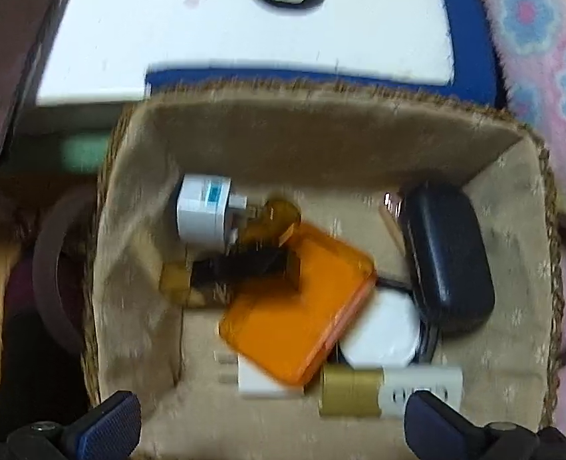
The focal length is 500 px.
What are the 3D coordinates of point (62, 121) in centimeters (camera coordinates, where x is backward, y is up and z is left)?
(-30.6, 7.6, 14.7)

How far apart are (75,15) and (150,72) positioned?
8.0 centimetres

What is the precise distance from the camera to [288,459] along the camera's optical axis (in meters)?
0.22

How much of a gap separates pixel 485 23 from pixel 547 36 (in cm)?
5.4

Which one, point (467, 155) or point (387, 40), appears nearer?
point (467, 155)

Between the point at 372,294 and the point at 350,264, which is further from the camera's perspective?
the point at 372,294

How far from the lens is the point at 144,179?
0.845ft

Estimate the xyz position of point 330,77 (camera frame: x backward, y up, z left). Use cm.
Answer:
(-29.3, 9.4, -2.9)

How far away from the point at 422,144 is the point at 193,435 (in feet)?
0.67

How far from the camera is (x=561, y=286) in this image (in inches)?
9.29

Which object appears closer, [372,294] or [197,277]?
[197,277]

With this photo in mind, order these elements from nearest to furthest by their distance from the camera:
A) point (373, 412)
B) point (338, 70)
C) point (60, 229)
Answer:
point (60, 229) < point (373, 412) < point (338, 70)

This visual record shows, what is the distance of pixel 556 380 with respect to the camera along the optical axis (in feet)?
0.74

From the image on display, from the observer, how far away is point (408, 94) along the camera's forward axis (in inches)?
9.90

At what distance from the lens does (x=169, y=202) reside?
0.28 metres

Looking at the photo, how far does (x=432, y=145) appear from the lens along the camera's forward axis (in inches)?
10.79

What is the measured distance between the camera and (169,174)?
0.28 metres

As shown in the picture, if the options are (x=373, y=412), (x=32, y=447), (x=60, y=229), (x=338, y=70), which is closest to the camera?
(x=32, y=447)

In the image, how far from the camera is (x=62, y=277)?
223 millimetres

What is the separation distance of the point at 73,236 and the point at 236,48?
15.3 cm

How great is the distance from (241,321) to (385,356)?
97 millimetres

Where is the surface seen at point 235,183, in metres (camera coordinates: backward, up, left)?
(-0.317, 0.030, 0.030)

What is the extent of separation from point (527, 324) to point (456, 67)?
167 millimetres
